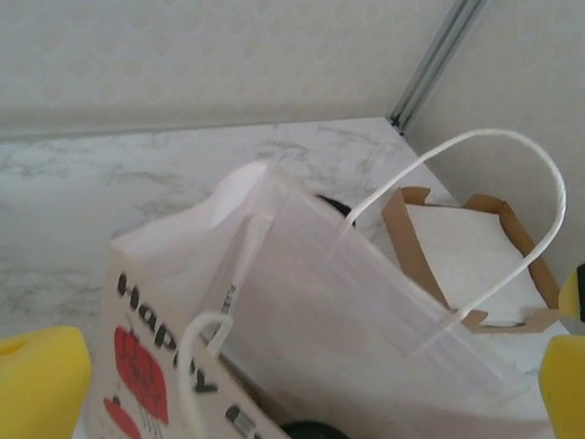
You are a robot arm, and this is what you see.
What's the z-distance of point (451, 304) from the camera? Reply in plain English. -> The photo places point (451, 304) at a depth of 56.1 cm.
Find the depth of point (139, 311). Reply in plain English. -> The camera's distance to point (139, 311) comes out to 20.7 cm.
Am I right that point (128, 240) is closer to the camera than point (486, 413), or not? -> Yes.
